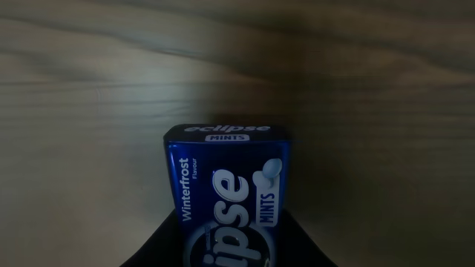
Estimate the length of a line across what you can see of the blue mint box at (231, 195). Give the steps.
Actual size ≈ 2.9 cm
Edges: (173, 195), (283, 195)
Size in pixels = 283 − 173 = 110 px
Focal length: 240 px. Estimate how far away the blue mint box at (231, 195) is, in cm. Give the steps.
Distance from the camera = focal length × actual size / size in pixels = 240 × 2.9 / 110 = 6.3 cm
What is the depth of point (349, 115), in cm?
8.5
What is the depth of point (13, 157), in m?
0.088
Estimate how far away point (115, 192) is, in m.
0.092
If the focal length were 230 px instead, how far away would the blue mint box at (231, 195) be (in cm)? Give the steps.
Distance from the camera = focal length × actual size / size in pixels = 230 × 2.9 / 110 = 6.1 cm
